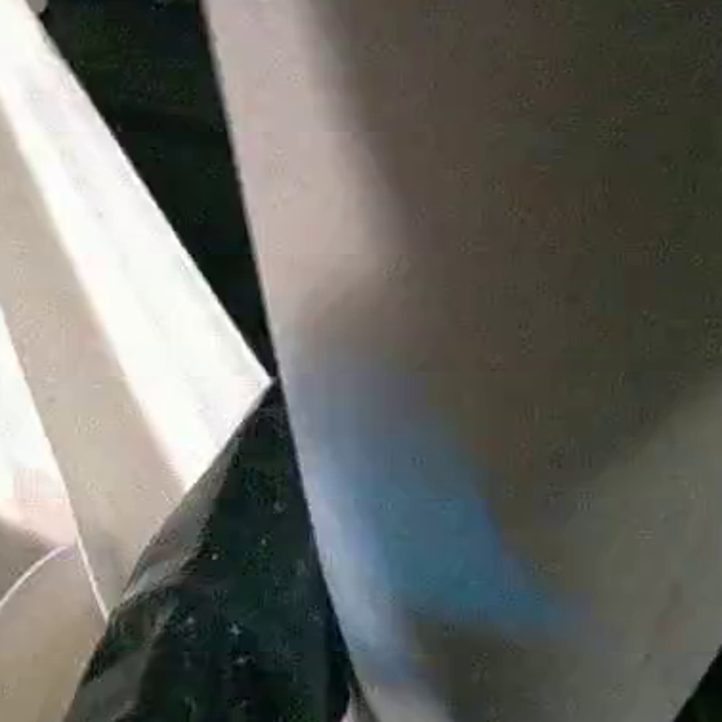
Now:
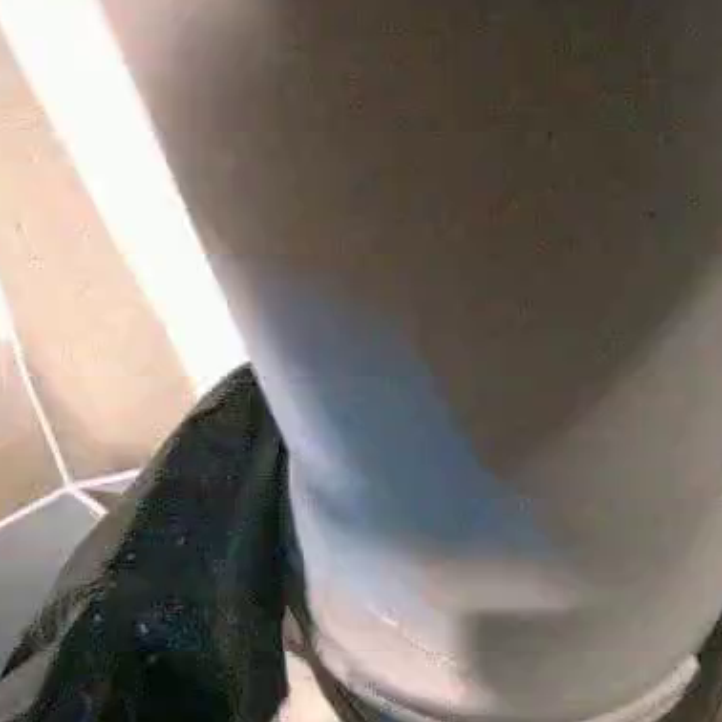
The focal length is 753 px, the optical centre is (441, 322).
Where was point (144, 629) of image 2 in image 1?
on the gripper
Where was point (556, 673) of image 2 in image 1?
out of view
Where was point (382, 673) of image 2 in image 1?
out of view
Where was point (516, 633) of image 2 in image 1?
out of view
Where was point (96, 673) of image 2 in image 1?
on the gripper
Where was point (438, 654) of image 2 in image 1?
out of view
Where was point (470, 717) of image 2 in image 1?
out of view
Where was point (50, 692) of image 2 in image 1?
on the gripper
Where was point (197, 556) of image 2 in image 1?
on the gripper
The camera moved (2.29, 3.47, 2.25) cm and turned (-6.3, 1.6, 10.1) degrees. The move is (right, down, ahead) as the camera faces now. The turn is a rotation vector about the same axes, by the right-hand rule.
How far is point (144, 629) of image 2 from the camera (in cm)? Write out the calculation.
Same point in image 1: it moves with the camera, so can't triangulate
Estimated depth ≈ 6.2 cm
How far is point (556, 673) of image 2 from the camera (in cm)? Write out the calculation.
Same point in image 1: out of view, so can't triangulate
Estimated depth ≈ 7.3 cm
